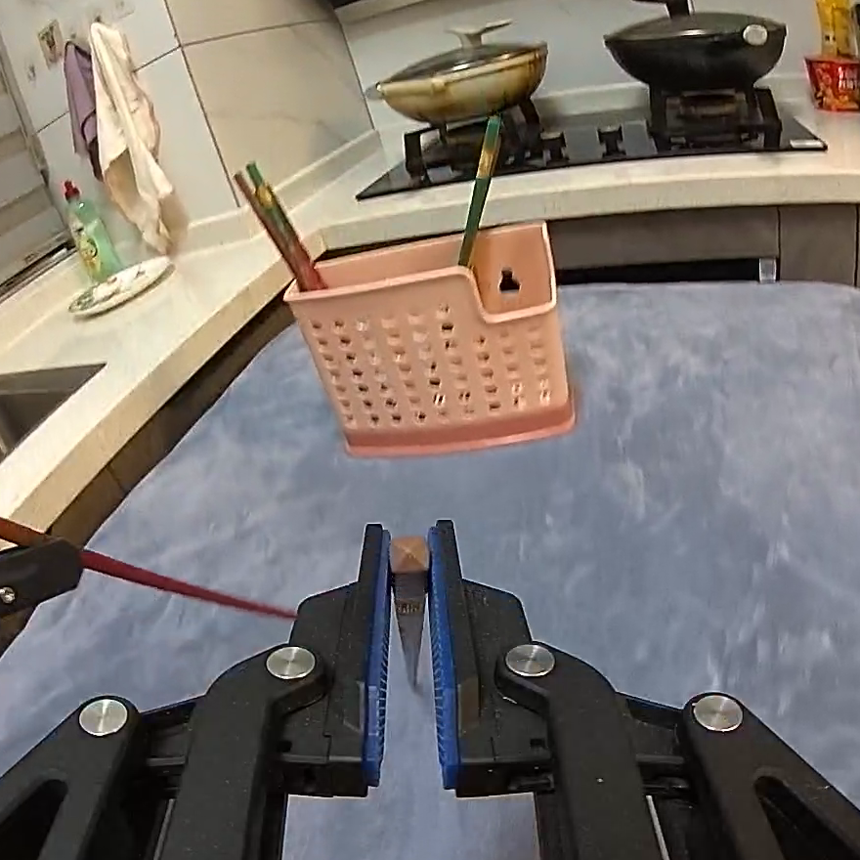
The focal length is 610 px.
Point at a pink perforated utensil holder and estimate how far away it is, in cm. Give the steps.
Position in the image: (432, 353)
Edges: (317, 365), (559, 326)
Size in the image = √((559 − 317)² + (365 − 326)²) = 245 px
Real size ≈ 18.1 cm
Depth = focal length × real size / size in the image = 610 × 18.1 / 245 = 45.1 cm
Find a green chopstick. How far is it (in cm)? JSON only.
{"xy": [492, 132], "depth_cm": 36.1}
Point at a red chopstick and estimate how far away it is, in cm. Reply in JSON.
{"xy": [14, 534], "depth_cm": 17.7}
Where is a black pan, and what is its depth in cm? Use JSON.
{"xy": [687, 49], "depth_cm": 72.6}
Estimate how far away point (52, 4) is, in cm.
80.9
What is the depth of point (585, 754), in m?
0.06
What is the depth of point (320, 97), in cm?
117.7
